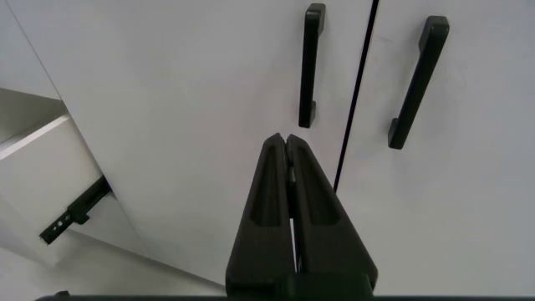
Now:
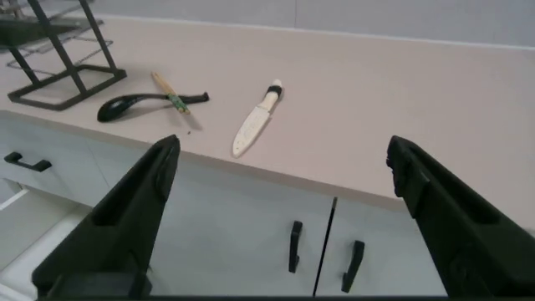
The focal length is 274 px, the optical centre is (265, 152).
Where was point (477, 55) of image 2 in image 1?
out of view
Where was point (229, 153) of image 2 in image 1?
out of view
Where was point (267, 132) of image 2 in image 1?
out of view
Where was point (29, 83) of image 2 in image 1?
out of view
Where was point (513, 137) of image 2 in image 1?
out of view
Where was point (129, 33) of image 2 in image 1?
out of view
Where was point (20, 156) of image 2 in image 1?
out of view
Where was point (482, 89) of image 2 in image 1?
out of view
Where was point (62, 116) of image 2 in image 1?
out of view
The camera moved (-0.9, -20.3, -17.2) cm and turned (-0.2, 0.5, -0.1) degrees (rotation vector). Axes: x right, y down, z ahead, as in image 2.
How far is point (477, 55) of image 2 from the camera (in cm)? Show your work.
In image 1: out of view, so can't triangulate
Depth ≈ 61.9 cm
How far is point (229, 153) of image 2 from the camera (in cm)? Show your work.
In image 1: out of view, so can't triangulate
Depth ≈ 32.8 cm
